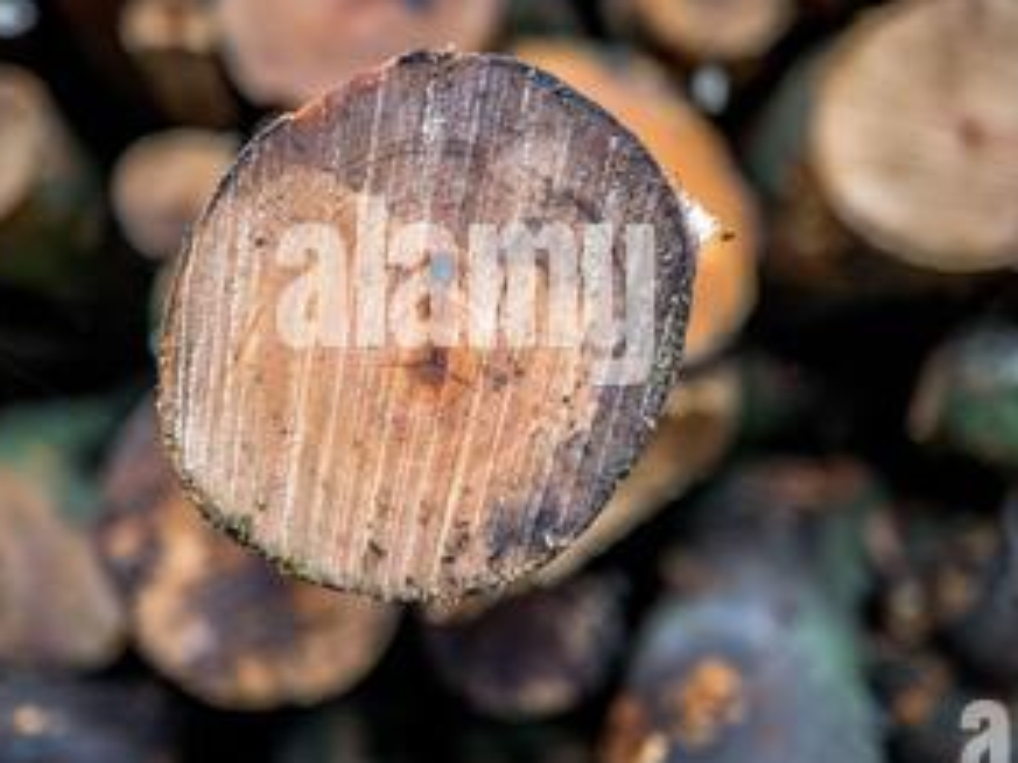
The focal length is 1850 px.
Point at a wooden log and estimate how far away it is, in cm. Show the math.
Position in the image: (404, 362)
Edges: (264, 551), (585, 103)
Span in pixels = sqrt((585 - 264)^2 + (551 - 103)^2) = 551 px
Actual span: about 24.0 cm
Distance from the camera = focal length * actual span / span in pixels = 1850 * 24.0 / 551 = 80.6 cm
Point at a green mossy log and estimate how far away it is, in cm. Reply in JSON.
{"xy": [757, 663], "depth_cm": 114.3}
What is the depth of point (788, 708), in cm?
111.8
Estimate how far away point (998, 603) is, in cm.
124.0
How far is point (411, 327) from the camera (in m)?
0.801
